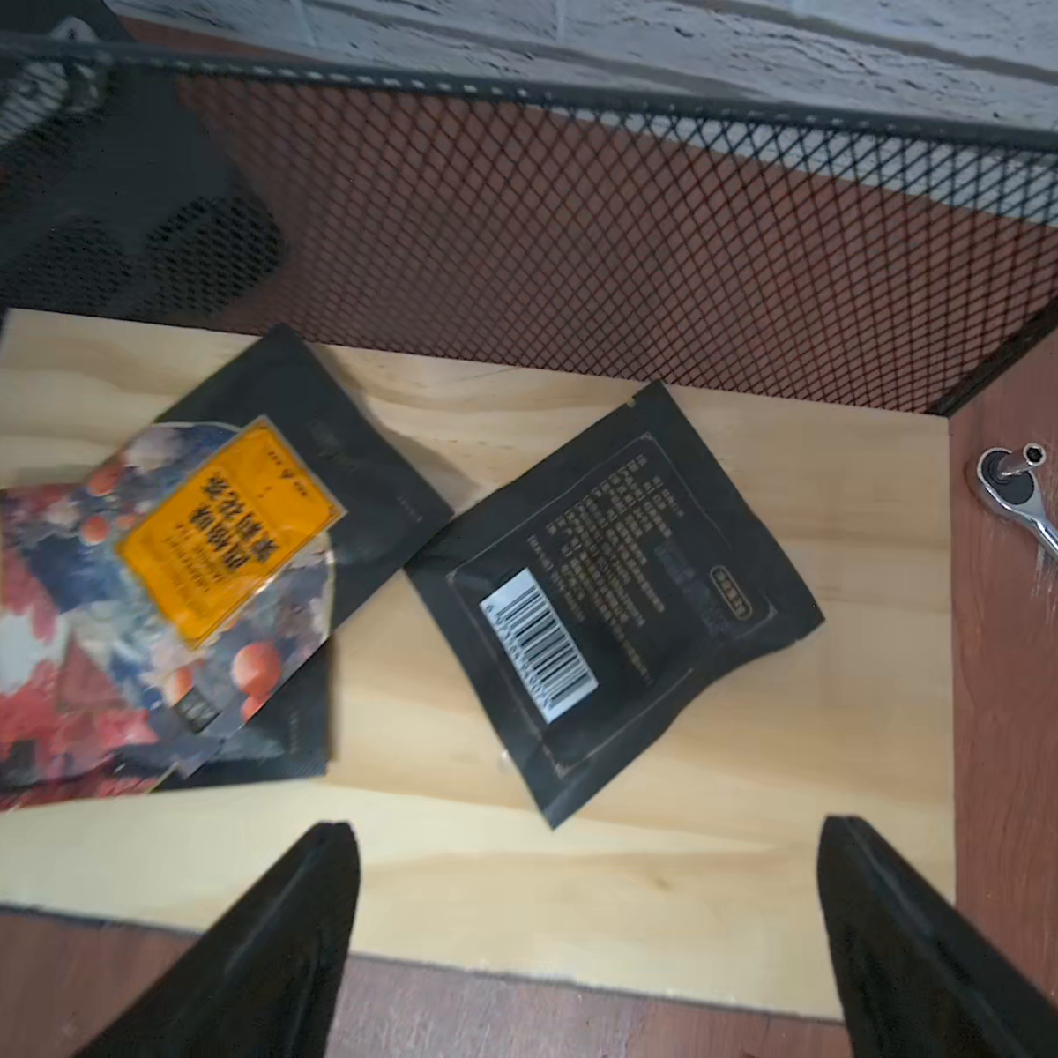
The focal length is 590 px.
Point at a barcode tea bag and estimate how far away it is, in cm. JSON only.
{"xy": [615, 596], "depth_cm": 16.1}
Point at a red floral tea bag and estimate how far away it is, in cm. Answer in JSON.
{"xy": [47, 732], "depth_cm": 15.3}
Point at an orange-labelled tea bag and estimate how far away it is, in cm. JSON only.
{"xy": [222, 541], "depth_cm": 15.8}
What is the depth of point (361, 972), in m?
0.29
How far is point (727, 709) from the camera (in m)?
0.16
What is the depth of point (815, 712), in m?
0.16
